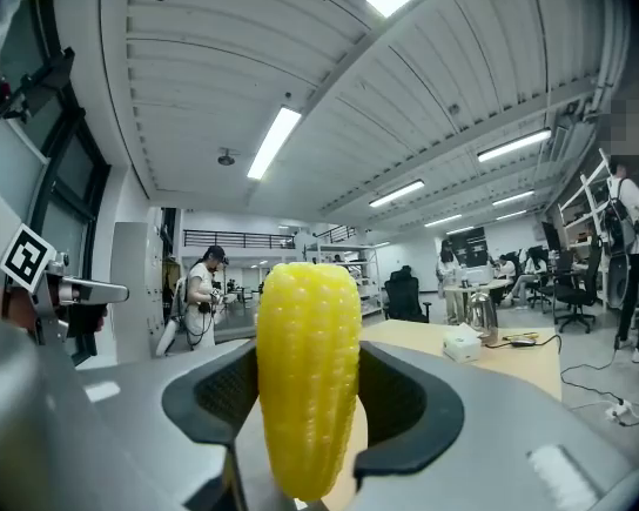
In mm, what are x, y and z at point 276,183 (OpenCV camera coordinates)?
(-772, -1302, 3031)

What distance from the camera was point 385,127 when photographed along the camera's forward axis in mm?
1901

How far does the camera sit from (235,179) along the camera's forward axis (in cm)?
266.2

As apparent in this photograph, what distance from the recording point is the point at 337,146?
224.2cm

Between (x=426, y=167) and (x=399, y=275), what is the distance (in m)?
2.053

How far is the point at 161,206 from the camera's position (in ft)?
8.623

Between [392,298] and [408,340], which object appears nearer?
[408,340]

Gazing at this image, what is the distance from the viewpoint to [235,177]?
264.4cm

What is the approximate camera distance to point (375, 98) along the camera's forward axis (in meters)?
1.476

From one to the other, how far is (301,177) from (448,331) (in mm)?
2954

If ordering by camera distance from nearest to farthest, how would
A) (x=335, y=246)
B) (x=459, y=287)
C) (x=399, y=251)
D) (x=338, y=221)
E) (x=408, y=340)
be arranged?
(x=408, y=340) < (x=459, y=287) < (x=335, y=246) < (x=338, y=221) < (x=399, y=251)

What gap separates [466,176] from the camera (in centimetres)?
304.0

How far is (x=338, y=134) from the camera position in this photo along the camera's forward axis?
6.595 ft

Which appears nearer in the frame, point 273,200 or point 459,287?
point 459,287

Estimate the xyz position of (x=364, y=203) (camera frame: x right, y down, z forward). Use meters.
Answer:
(1.143, -1.299, 4.317)

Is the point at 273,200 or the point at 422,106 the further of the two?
the point at 273,200

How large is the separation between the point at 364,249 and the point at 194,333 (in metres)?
4.246

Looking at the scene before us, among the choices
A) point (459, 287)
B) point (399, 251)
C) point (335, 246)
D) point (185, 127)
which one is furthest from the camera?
point (399, 251)

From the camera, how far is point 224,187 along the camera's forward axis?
2851 millimetres

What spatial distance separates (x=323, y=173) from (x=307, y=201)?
1.122 meters

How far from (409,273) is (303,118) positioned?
249.7 centimetres

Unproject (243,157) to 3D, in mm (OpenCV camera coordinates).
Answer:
(-1066, -1386, 2206)

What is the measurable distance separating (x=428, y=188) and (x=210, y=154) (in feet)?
14.138
